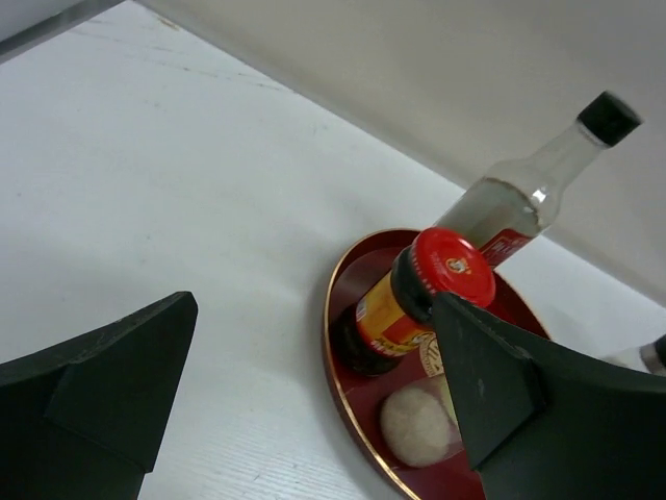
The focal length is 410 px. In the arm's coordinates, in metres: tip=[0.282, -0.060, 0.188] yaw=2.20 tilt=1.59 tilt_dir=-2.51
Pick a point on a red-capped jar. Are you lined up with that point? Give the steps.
Red-capped jar: pixel (389, 322)
Spot straight below the gripper: (194, 436)
Offset right in the picture ≈ 0.108 m
Offset up in the picture ≈ 0.072 m
Picture right, in the arm's axes = (cos(yaw), sin(yaw)) = (cos(2.20), sin(2.20)) = (-0.589, 0.808)
Picture up, in the arm's axes = (-sin(yaw), cos(yaw)) = (-0.808, -0.589)
Move = offset right · picture right + offset up · picture up = 0.108 · (-0.589, 0.808) + 0.072 · (-0.808, -0.589) = (-0.122, 0.045) m
Goal = tip + move = (0.282, -0.060) + (-0.122, 0.045) = (0.160, -0.015) m
Distance to move = √((-0.122)² + 0.045²) = 0.130 m
Lined up (within 0.02 m)? 0.130 ≥ 0.02, so no
